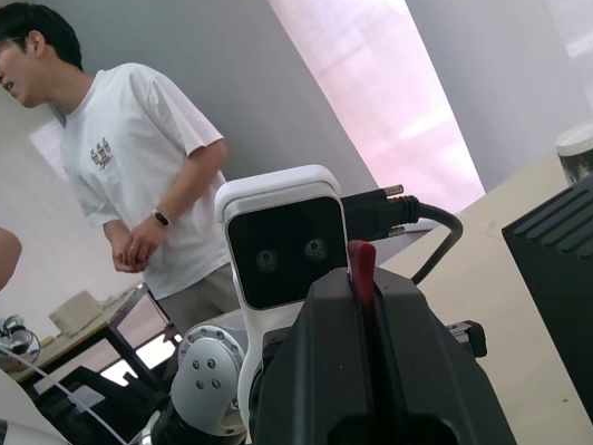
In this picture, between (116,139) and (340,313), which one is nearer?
(340,313)

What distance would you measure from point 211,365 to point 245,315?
9.8 centimetres

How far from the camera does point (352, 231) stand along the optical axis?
18.0 cm

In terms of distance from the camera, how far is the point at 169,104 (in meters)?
1.206

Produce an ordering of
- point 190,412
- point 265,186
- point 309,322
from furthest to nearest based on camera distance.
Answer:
1. point 190,412
2. point 265,186
3. point 309,322

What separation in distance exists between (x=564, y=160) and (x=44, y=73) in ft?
4.046

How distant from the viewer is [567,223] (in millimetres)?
175

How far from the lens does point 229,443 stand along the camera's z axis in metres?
0.271

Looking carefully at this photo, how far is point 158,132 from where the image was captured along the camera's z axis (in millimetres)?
1230

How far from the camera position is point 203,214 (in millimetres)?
1279

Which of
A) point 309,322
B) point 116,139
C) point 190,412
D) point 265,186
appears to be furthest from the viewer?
point 116,139

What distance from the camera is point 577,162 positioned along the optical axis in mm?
480

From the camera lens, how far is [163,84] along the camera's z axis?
121.5 cm

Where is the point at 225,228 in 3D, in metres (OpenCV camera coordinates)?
(-0.025, 0.002, 0.157)

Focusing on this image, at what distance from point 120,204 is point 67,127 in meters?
0.268

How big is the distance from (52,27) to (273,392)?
138.2 cm

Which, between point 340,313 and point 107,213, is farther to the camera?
point 107,213

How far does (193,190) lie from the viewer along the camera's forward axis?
4.020ft

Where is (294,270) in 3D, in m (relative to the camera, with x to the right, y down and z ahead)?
(-0.001, 0.018, 0.165)

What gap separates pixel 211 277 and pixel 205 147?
382mm

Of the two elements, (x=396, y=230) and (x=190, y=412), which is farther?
(x=190, y=412)

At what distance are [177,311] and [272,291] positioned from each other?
1304mm

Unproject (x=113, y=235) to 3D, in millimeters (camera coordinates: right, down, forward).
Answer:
(-558, 41, 1340)
